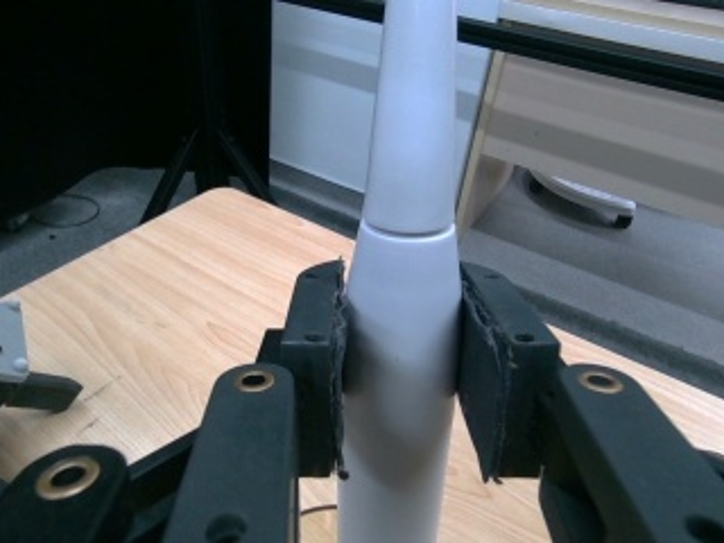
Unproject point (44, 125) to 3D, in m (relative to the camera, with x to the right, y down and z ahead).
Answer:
(-0.882, -0.405, 1.340)

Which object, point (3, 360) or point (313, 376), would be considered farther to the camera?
point (3, 360)

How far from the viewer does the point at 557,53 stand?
923mm

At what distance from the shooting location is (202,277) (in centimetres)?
46.2

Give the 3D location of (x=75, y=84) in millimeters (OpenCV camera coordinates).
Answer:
(-808, -528, 1366)

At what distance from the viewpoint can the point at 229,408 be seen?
6.4 cm

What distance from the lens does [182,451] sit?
0.066 meters

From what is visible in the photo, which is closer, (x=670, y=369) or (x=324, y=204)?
(x=670, y=369)

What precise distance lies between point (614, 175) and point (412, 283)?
4.472ft

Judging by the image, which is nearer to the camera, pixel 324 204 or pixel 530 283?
pixel 530 283

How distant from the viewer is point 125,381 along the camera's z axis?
0.362 m

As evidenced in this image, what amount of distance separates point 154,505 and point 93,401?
33.4 centimetres

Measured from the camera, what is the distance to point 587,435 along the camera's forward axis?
61 millimetres

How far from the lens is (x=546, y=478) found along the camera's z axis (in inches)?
2.94

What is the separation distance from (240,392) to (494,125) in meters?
1.411

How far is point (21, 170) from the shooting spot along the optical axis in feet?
4.405

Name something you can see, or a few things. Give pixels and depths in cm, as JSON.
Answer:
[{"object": "toothbrush", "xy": [403, 283], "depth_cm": 8.6}]

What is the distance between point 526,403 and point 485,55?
1.352 meters
